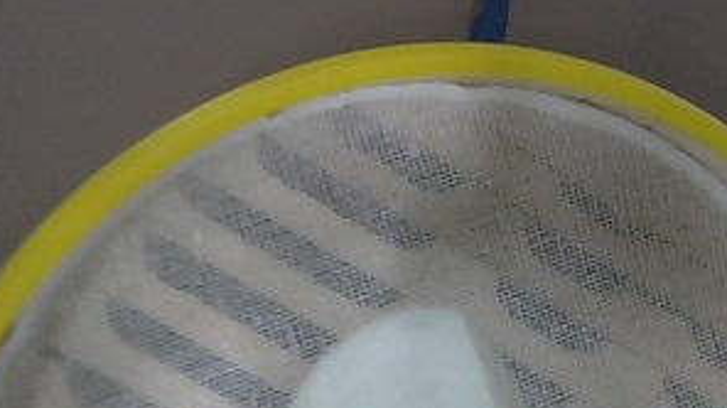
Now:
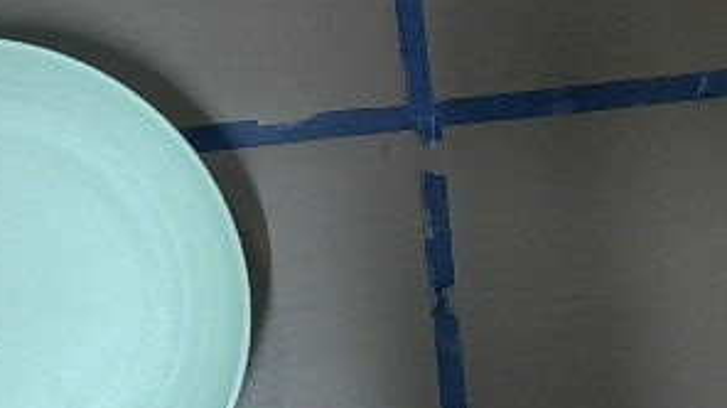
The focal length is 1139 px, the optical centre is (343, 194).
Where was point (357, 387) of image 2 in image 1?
out of view
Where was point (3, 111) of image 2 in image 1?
out of view
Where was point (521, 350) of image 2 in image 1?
out of view
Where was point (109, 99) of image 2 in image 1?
out of view
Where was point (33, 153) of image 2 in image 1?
out of view
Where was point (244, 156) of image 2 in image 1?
out of view
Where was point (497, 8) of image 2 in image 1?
out of view
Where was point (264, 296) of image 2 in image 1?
out of view
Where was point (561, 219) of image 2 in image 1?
out of view
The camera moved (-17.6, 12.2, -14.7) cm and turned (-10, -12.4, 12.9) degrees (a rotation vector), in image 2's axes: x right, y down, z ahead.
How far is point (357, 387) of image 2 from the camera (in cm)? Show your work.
Same point in image 1: out of view, so can't triangulate
Estimated depth: about 44.6 cm
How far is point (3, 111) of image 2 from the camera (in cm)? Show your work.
Same point in image 1: out of view, so can't triangulate
Estimated depth: about 42.6 cm
